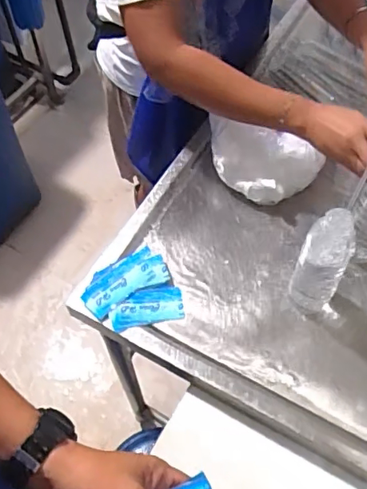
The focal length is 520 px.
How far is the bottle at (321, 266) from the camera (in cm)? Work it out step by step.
Edges: (347, 209), (299, 307)
Real span ≈ 14.7 cm
Span in the image = √((347 - 299)² + (307 - 209)²) = 109 px
Distance = focal length × real span / span in the image = 520 × 14.7 / 109 = 70.1 cm
